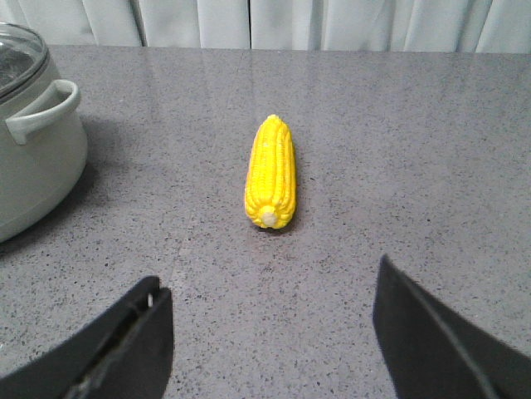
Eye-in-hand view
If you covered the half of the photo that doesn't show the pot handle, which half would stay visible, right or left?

Left

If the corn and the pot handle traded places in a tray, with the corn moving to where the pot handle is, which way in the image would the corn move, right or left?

Left

